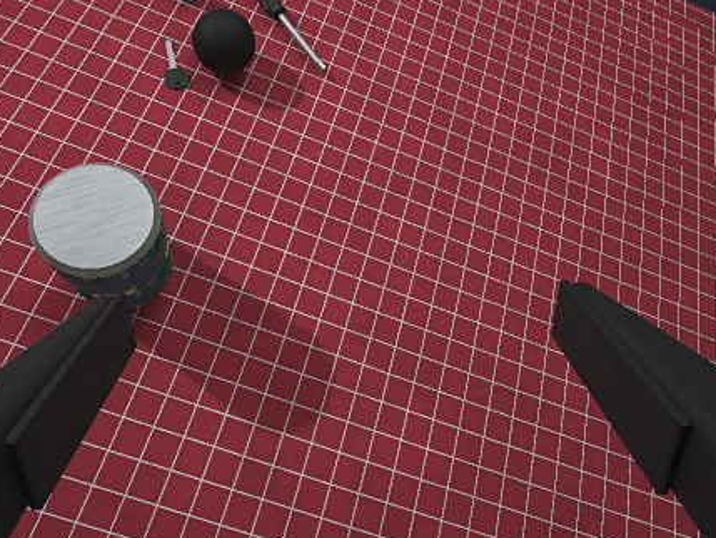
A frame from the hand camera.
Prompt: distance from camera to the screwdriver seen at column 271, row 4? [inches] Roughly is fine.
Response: The depth is 19 inches.

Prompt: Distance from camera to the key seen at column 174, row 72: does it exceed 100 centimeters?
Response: No.

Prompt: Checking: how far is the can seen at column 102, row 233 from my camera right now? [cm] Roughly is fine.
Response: The depth is 29 centimeters.

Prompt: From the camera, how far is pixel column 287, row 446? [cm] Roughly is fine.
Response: Pixel column 287, row 446 sits about 39 centimeters away.

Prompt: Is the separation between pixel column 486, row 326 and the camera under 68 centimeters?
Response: Yes.

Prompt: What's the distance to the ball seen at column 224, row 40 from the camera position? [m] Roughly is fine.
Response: It's 0.42 meters away.

